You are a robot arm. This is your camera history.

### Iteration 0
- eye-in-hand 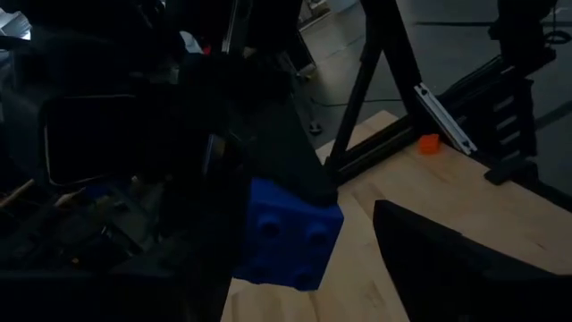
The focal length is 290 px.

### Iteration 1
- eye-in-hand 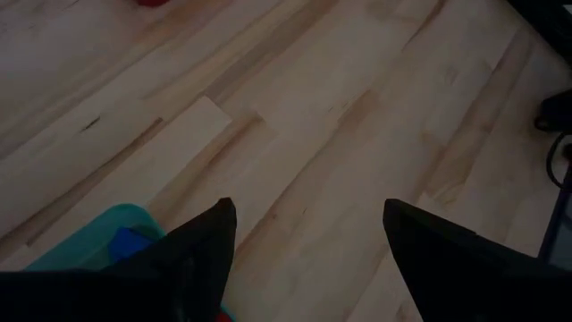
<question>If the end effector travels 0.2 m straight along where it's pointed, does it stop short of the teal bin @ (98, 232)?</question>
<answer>No.</answer>
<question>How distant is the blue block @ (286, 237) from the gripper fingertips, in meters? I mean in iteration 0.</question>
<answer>That's about 0.019 m.</answer>
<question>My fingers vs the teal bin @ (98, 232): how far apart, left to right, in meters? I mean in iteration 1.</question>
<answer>Around 0.152 m left.</answer>
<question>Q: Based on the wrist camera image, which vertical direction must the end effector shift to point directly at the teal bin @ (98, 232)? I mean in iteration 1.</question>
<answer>Go down to aim at the teal bin @ (98, 232).</answer>
